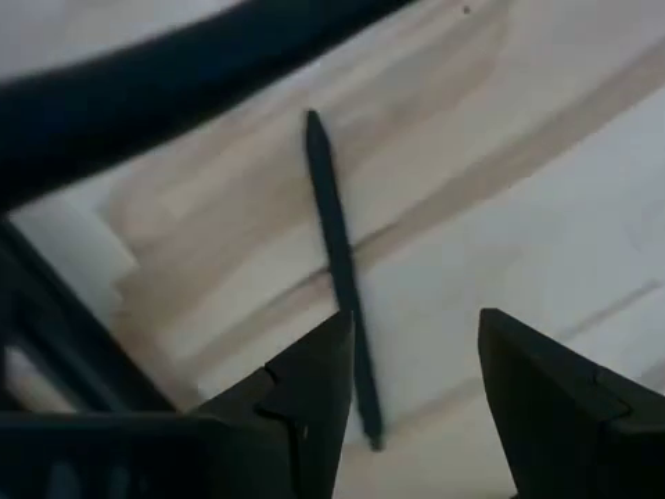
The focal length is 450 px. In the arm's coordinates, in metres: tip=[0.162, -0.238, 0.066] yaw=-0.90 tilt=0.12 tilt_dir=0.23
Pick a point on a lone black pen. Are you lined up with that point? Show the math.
Lone black pen: pixel (341, 279)
Going straight down, the gripper lands at: (394, 253)
Offset right in the picture ≈ -0.022 m
Offset up in the picture ≈ -0.011 m
Picture right, in the arm's axes = (cos(yaw), sin(yaw)) = (cos(-0.90), sin(-0.90)) = (0.622, -0.783)
Picture up, in the arm's axes = (-sin(yaw), cos(yaw)) = (0.783, 0.622)
Move = offset right × picture right + offset up × picture up = -0.022 × (0.622, -0.783) + (-0.011) × (0.783, 0.622) = (-0.022, 0.010) m
Target = tip + move = (0.162, -0.238) + (-0.022, 0.010) = (0.140, -0.228) m
Length of the move = √((-0.022)² + 0.010²) = 0.024 m
Lined up (within 0.02 m)? 0.024 ≥ 0.02, so no
